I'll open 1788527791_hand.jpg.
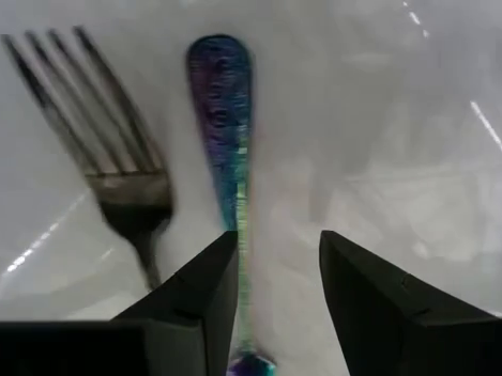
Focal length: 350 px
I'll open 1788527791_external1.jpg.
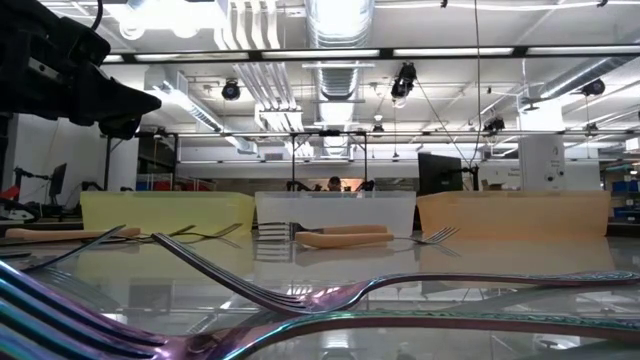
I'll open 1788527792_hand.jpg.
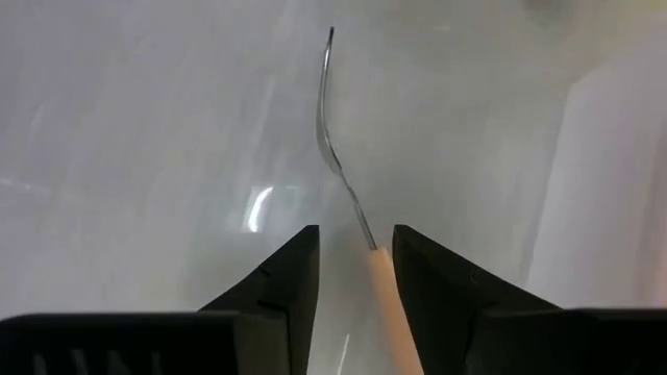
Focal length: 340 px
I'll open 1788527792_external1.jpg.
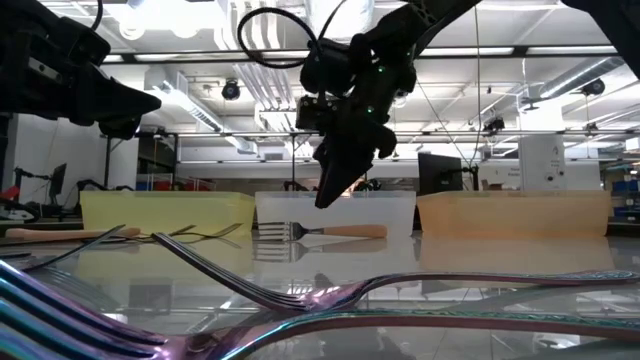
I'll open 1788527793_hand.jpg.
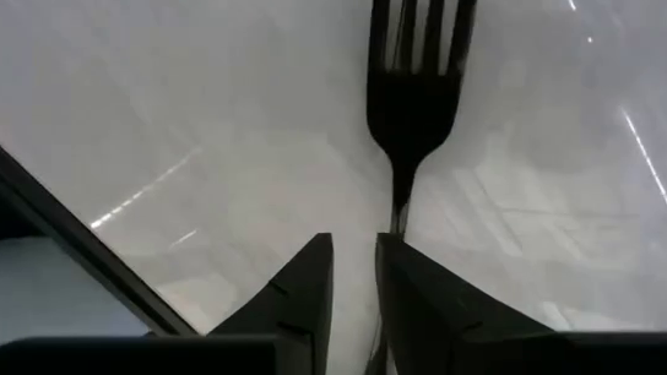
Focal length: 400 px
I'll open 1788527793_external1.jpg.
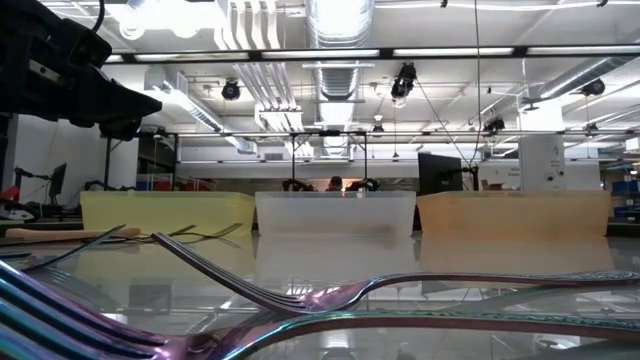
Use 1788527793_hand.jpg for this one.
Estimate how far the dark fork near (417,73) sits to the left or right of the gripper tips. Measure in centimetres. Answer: Best guess: 1.4 centimeters to the right.
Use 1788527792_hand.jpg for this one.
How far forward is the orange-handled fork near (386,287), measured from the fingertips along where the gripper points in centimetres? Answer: About 3.4 centimeters, forward only.
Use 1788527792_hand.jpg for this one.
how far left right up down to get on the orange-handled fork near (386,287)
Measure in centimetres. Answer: 1.5 centimeters to the right and 4.3 centimeters down to line up with the orange-handled fork near (386,287).
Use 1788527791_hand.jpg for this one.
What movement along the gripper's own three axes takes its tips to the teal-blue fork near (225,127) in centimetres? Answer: Estimate: 1.9 centimeters to the left, 3.8 centimeters up and 0.1 centimeters forward.
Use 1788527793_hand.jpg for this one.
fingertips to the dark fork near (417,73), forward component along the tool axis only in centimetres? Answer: Around 1.3 centimeters forward.
